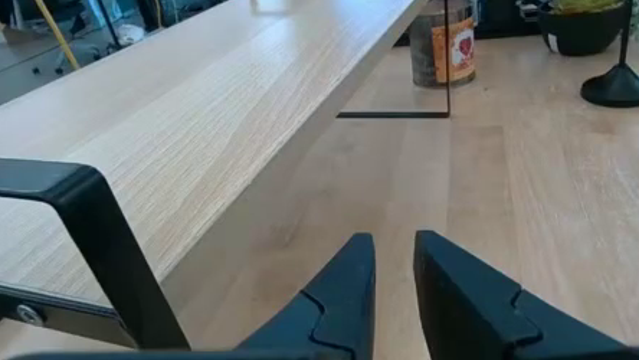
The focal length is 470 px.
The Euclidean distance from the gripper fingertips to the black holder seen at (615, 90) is 44.3 centimetres.
